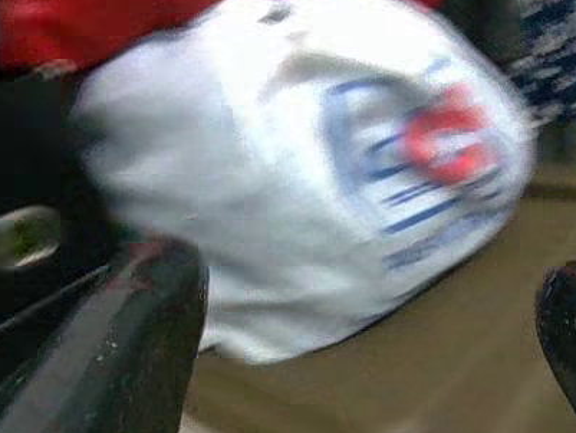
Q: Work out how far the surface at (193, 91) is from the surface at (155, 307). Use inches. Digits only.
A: 11.8
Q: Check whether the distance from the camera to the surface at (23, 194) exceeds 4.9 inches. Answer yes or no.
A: Yes.
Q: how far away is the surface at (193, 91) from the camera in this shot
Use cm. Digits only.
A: 36.0
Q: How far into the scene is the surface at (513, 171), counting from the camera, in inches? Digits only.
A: 16.4
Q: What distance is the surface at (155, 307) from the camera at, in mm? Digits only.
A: 74
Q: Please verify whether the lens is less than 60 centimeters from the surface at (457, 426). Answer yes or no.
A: Yes.
